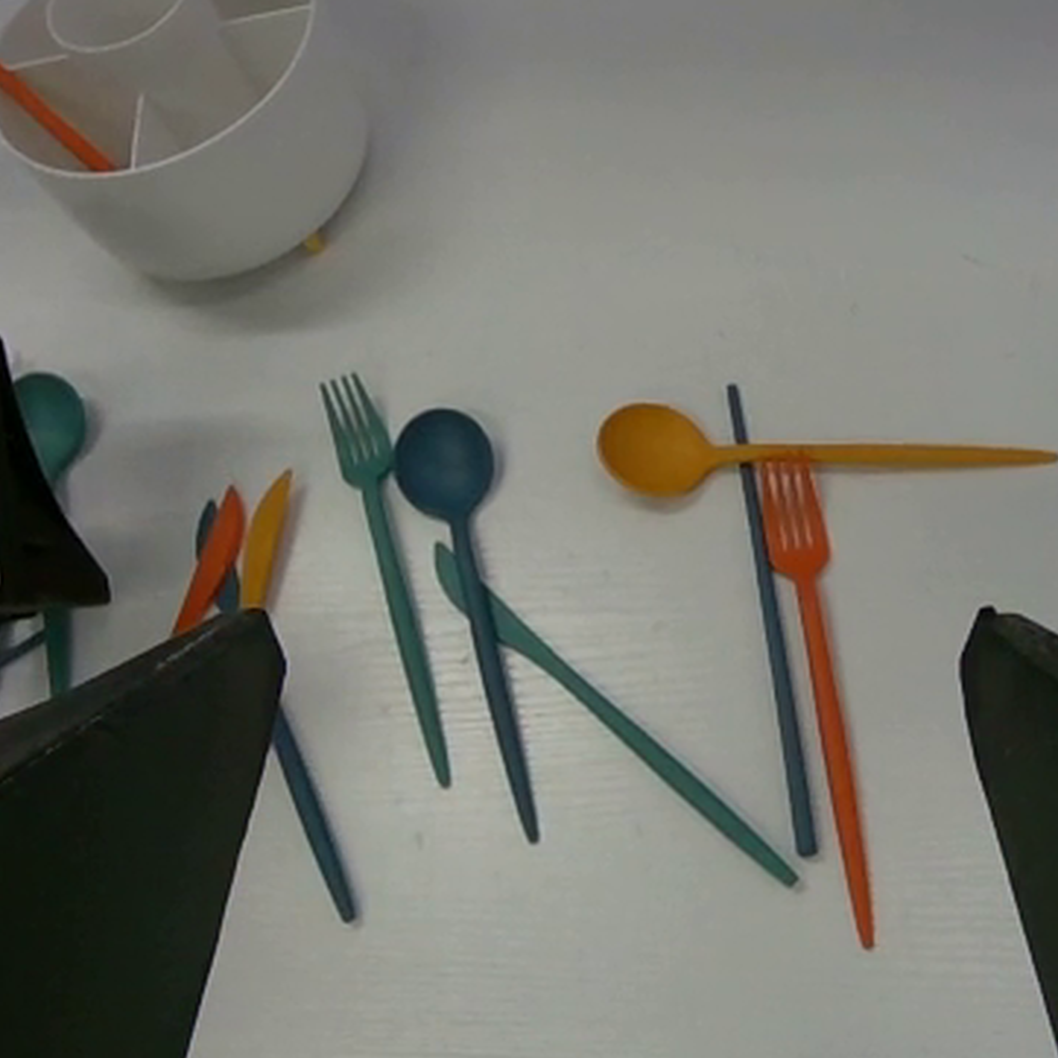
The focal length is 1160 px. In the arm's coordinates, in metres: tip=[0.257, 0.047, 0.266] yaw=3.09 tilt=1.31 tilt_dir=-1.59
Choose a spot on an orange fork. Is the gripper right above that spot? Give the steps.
Orange fork: pixel (813, 623)
Where the gripper would land: (743, 881)
Gap right in the image ~ 0.030 m
Gap up in the image ~ 0.088 m
Image right, in the arm's axes = (cos(yaw), sin(yaw)) = (cos(3.09), sin(3.09)) = (-0.999, 0.052)
Image up, in the arm's axes = (-sin(yaw), cos(yaw)) = (-0.052, -0.999)
Move = gap right * image right + gap up * image up = 0.030 * (-0.999, 0.052) + 0.088 * (-0.052, -0.999) = (-0.035, -0.086) m
New position = tip + move = (0.257, 0.047) + (-0.035, -0.086) = (0.222, -0.039) m
Distance to move = sqrt((-0.035)**2 + (-0.086)**2) = 0.093 m
Lined up (within 0.02 m)? 0.093 >= 0.02, so no
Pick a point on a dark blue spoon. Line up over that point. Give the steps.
Dark blue spoon: pixel (445, 463)
Where the gripper would land: (743, 881)
Gap right in the image ~ -0.110 m
Gap up in the image ~ 0.161 m
Image right, in the arm's axes = (cos(yaw), sin(yaw)) = (cos(3.09), sin(3.09)) = (-0.999, 0.052)
Image up, in the arm's axes = (-sin(yaw), cos(yaw)) = (-0.052, -0.999)
Move = gap right * image right + gap up * image up = -0.110 * (-0.999, 0.052) + 0.161 * (-0.052, -0.999) = (0.102, -0.167) m
New position = tip + move = (0.257, 0.047) + (0.102, -0.167) = (0.359, -0.120) m
Distance to move = sqrt(0.102**2 + (-0.167)**2) = 0.196 m
Lined up before moving (within 0.02 m)? 0.196 >= 0.02, so no
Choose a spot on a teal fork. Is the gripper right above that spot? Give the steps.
Teal fork: pixel (363, 434)
Where the gripper would land: (743, 881)
Gap right in the image ~ -0.152 m
Gap up in the image ~ 0.183 m
Image right, in the arm's axes = (cos(yaw), sin(yaw)) = (cos(3.09), sin(3.09)) = (-0.999, 0.052)
Image up, in the arm's axes = (-sin(yaw), cos(yaw)) = (-0.052, -0.999)
Move = gap right * image right + gap up * image up = -0.152 * (-0.999, 0.052) + 0.183 * (-0.052, -0.999) = (0.142, -0.191) m
New position = tip + move = (0.257, 0.047) + (0.142, -0.191) = (0.399, -0.144) m
Distance to move = sqrt(0.142**2 + (-0.191)**2) = 0.238 m
Lined up (within 0.02 m)? 0.238 >= 0.02, so no
